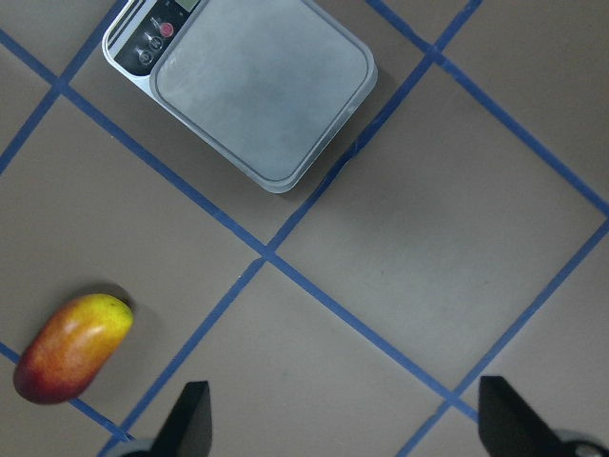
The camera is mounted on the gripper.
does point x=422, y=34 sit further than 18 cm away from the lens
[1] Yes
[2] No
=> [1] Yes
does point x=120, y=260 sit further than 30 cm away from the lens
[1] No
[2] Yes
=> [2] Yes
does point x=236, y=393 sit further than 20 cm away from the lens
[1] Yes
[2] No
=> [1] Yes
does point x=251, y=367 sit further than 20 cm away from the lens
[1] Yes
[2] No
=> [1] Yes
